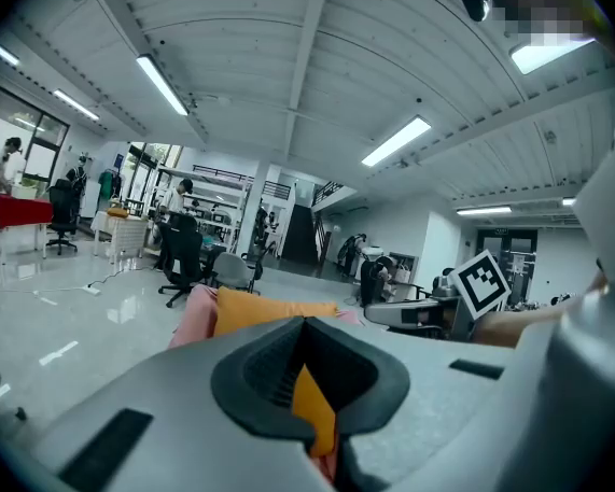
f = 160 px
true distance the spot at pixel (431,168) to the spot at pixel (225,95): 358 centimeters
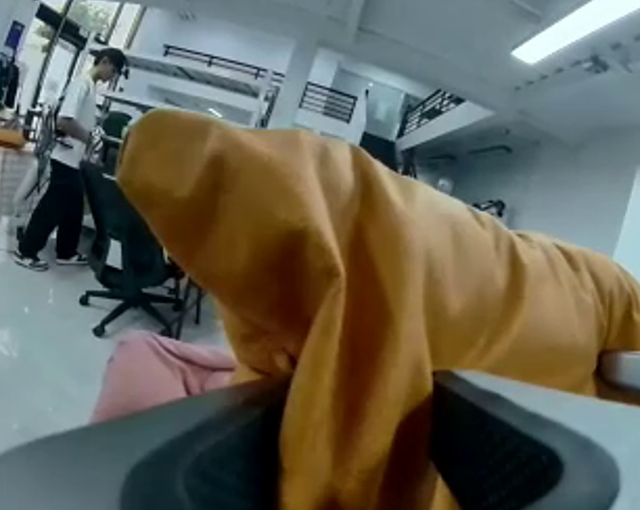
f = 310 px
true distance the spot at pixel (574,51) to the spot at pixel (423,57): 157 centimeters
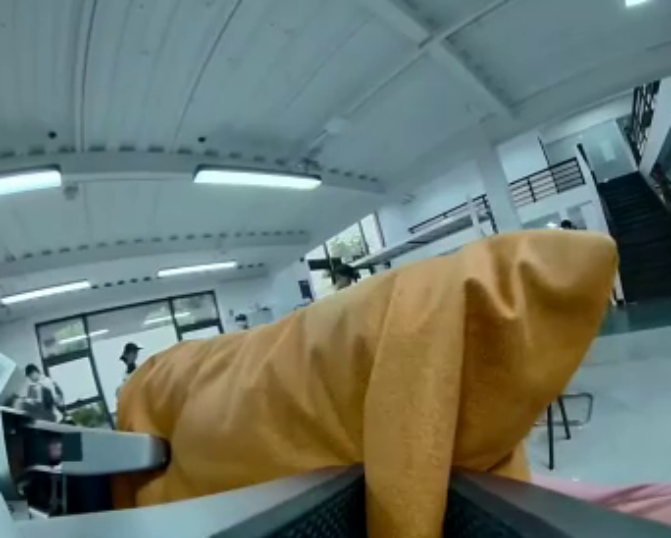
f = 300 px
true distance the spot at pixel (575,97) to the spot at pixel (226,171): 326 centimeters
